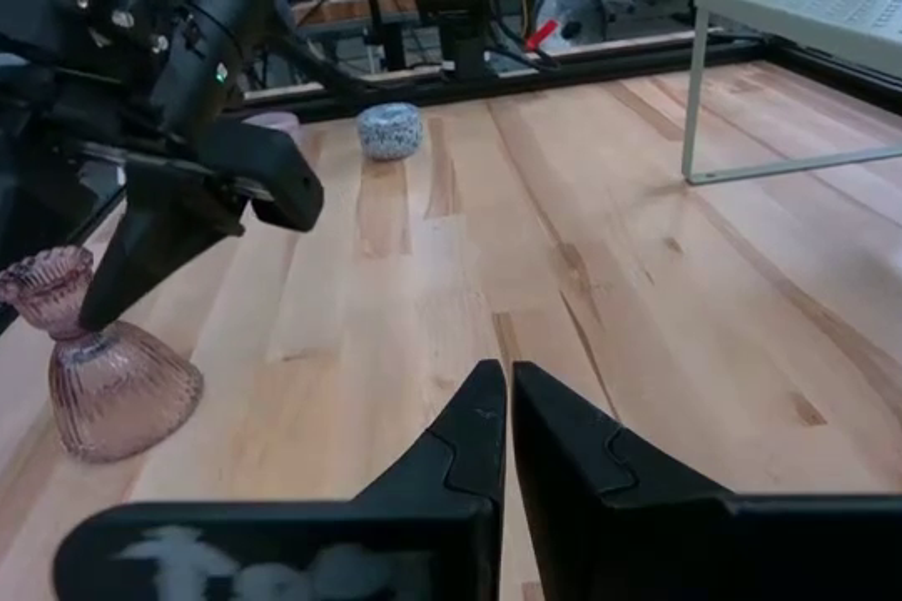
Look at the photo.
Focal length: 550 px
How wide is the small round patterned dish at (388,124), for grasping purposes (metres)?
0.060 m

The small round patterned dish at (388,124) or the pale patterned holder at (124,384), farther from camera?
The small round patterned dish

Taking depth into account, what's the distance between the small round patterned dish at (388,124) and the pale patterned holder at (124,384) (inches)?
13.0 in

